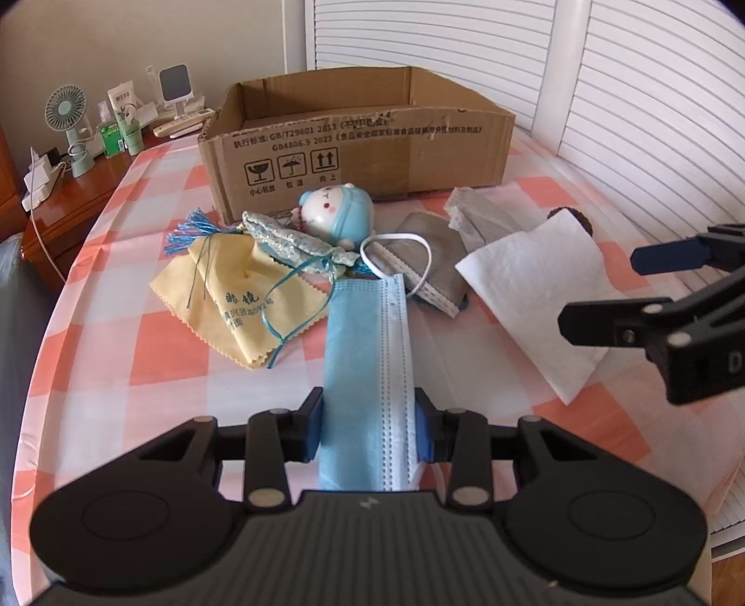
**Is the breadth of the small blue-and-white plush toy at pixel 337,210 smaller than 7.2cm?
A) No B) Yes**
B) Yes

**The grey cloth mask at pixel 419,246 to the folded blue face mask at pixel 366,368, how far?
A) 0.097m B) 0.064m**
A) 0.097m

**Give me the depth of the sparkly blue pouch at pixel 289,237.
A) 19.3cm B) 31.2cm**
A) 19.3cm

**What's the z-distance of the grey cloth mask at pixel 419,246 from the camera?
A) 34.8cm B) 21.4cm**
B) 21.4cm

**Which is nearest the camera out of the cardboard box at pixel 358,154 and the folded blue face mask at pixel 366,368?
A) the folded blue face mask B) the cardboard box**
A) the folded blue face mask

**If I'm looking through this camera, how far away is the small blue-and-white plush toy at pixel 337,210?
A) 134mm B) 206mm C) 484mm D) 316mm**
B) 206mm

